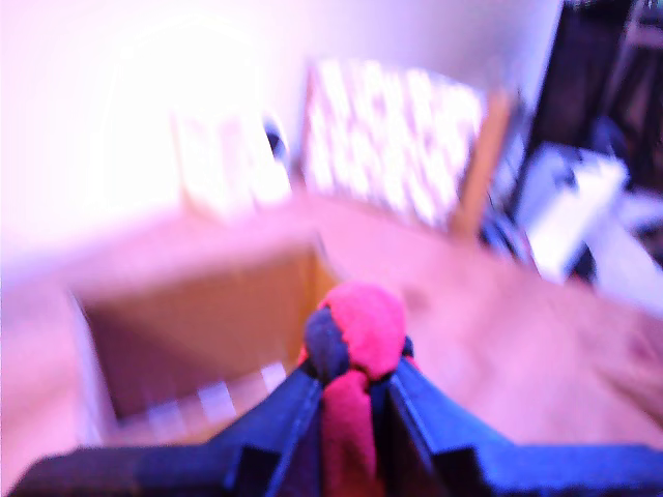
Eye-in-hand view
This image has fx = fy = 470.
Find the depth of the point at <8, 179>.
20.1 inches.
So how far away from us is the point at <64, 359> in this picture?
20.5 inches.
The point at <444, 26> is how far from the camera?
42.6 inches.
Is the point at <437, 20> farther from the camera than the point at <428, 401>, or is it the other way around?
The point at <437, 20>.
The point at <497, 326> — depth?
22.4 inches.
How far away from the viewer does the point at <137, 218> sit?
25.2 inches.
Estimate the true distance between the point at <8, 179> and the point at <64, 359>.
8.1 inches.
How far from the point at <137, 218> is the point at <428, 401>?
24.5 inches.
